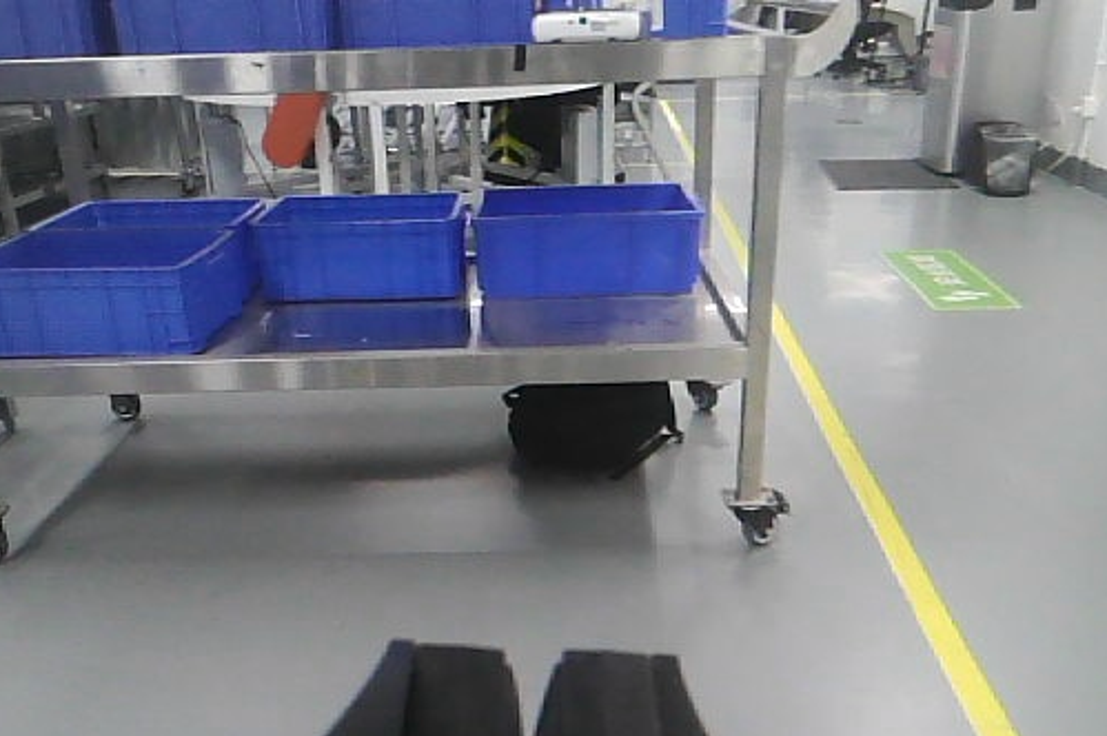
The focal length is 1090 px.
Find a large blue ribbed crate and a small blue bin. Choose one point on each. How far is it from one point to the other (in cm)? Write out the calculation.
Large blue ribbed crate: at (573, 238), depth ≈ 217.3 cm
Small blue bin: at (74, 289), depth ≈ 190.8 cm
Offset across the image ≈ 89.5 cm
Depth offset = 217.3 - 190.8 = 26.5 cm
Distance = sqrt(offset across the image^2 + depth offset^2) = sqrt(89.5^2 + 26.5^2) = 93.3 cm
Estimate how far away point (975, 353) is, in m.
2.970
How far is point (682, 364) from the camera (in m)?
1.876
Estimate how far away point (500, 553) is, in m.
2.016
